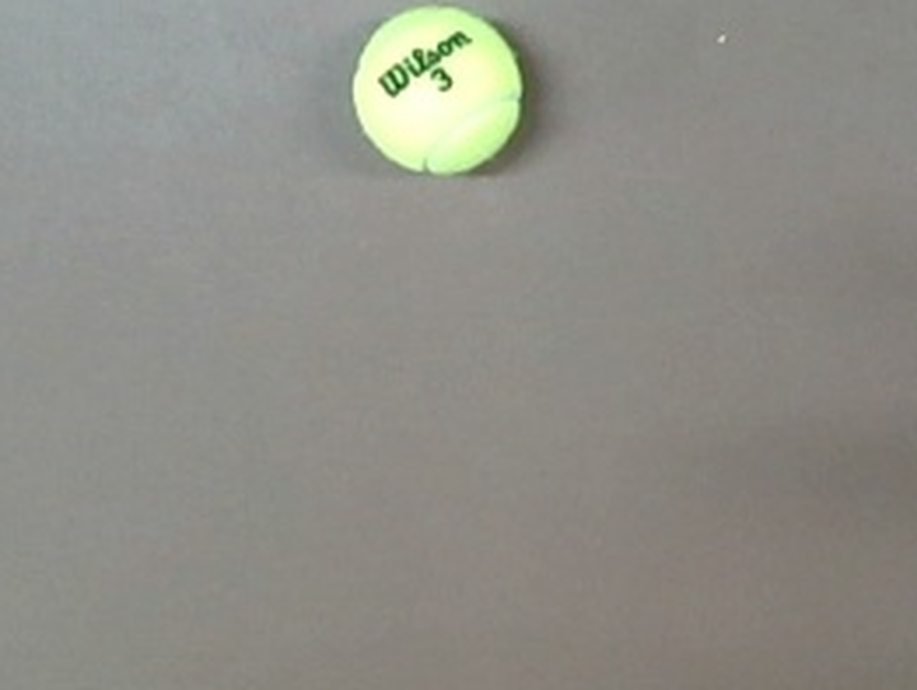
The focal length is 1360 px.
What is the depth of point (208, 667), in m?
0.646
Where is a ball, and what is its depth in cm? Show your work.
Pixel: (439, 71)
Opposite edges: (437, 8), (437, 173)
Size in pixels = 173 - 8 = 165 px
Physical size ~ 6.6 cm
Distance from the camera = focal length * physical size / size in pixels = 1360 * 6.6 / 165 = 54.4 cm
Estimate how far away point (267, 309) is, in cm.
61.6
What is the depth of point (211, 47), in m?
0.596
